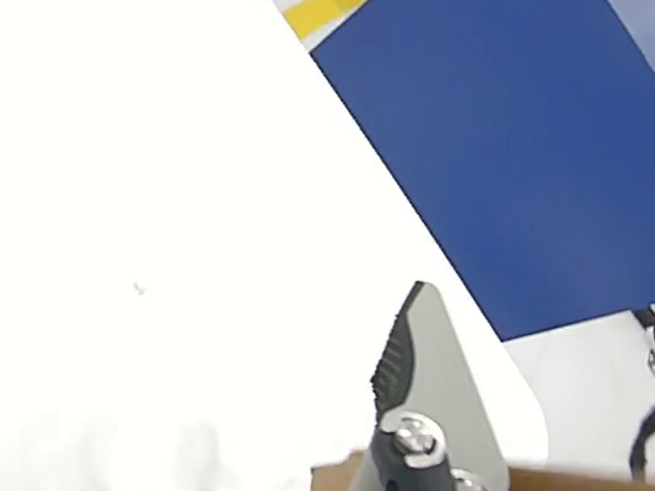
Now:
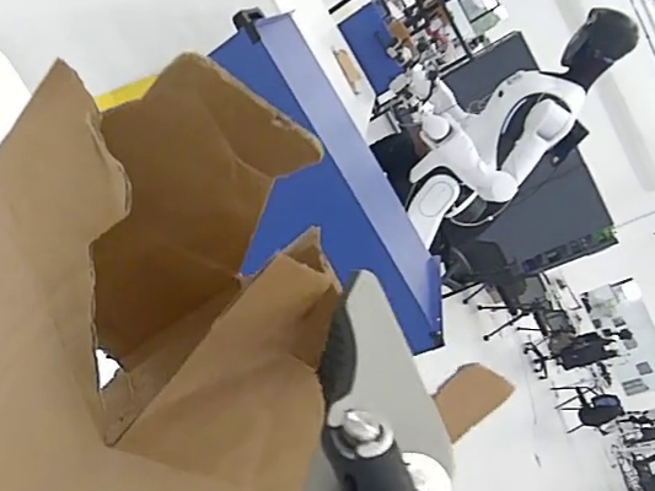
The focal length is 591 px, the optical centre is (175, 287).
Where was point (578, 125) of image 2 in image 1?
out of view
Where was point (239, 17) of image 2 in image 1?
out of view
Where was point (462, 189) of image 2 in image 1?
out of view
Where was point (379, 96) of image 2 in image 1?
out of view
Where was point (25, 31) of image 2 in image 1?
out of view
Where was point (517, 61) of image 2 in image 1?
out of view
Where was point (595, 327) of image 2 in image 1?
out of view
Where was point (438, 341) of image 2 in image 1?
out of view
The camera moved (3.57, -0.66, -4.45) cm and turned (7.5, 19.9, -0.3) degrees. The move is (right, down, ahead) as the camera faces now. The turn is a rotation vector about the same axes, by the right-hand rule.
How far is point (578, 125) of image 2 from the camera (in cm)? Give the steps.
In image 1: out of view, so can't triangulate
Depth ≈ 201.6 cm
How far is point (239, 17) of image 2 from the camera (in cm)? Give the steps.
In image 1: out of view, so can't triangulate
Depth ≈ 100.1 cm
